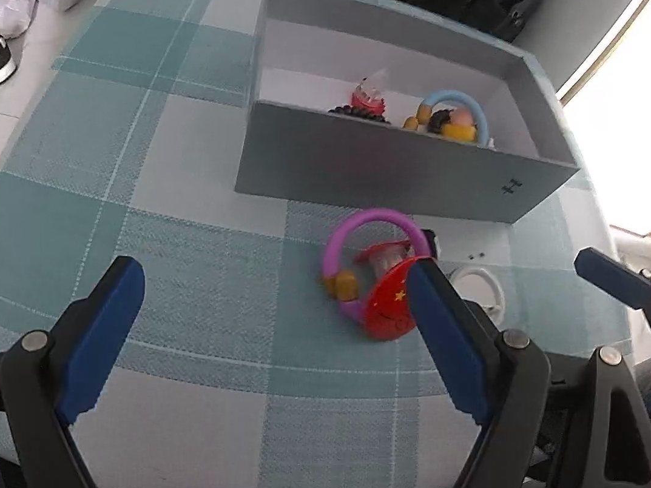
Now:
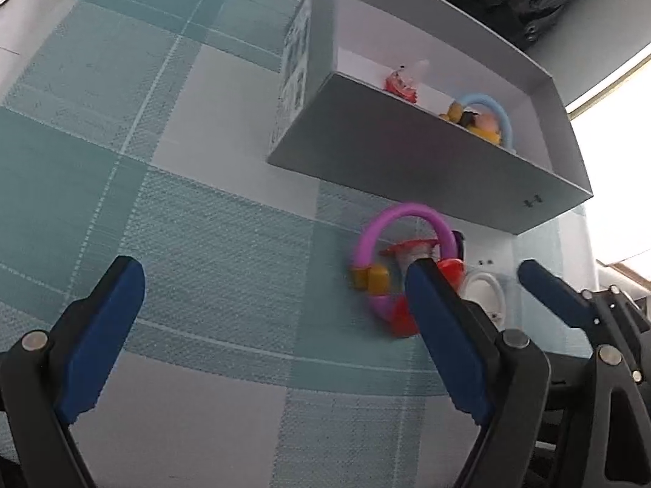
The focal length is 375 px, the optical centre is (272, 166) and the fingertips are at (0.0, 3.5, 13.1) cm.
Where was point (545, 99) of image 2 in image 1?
[521, 81]
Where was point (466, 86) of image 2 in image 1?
[433, 86]
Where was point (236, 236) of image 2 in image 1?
[207, 260]
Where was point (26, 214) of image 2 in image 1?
[29, 258]
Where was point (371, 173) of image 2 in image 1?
[331, 187]
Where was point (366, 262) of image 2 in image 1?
[333, 270]
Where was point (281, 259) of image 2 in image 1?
[251, 277]
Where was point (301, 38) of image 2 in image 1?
[250, 73]
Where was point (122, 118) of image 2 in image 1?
[103, 169]
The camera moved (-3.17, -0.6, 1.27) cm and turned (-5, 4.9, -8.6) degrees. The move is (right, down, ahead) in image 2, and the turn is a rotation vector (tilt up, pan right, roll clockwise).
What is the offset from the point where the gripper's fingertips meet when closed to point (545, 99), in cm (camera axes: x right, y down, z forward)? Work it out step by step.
Same point in image 1: (521, 81)
Lens distortion: too large to triangulate
Estimated depth ~ 20.6 cm
Right of the camera ~ 19.0 cm
Down from the camera ~ -4.6 cm
Offset = (right, down, depth) - fingertips = (19.0, -4.6, 20.6) - (0.0, 3.5, 13.1) = (19.0, -8.1, 7.5) cm
Would closing now pinch that exact spot? no
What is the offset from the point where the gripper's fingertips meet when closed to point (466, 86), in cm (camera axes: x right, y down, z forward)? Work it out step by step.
Same point in image 1: (433, 86)
Lens distortion: too large to triangulate
Estimated depth ~ 22.7 cm
Right of the camera ~ 13.2 cm
Down from the camera ~ -5.4 cm
Offset = (right, down, depth) - fingertips = (13.2, -5.4, 22.7) - (0.0, 3.5, 13.1) = (13.2, -8.9, 9.6) cm
Would closing now pinch that exact spot? no
